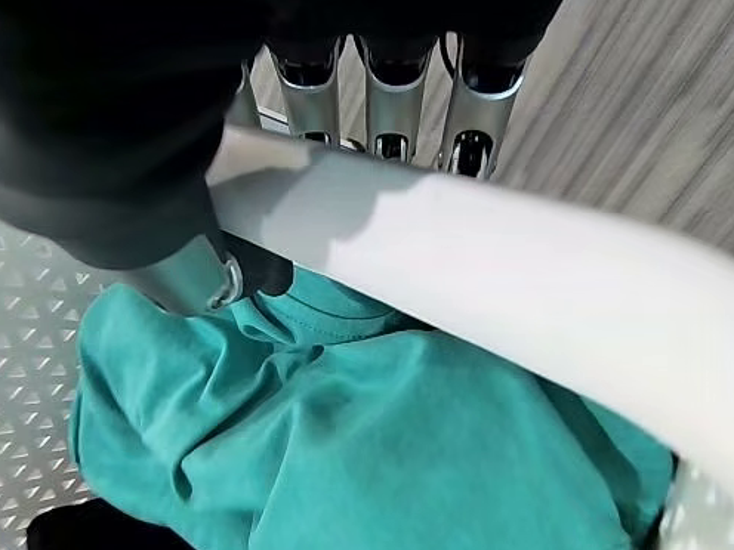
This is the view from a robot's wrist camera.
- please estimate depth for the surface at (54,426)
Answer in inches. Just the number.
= 8.3
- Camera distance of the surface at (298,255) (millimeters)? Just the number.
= 89
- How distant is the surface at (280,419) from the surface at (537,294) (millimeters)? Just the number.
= 83
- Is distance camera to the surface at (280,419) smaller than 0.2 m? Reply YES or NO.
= YES
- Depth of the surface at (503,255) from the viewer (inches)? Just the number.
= 2.6
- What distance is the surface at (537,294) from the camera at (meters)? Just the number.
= 0.064
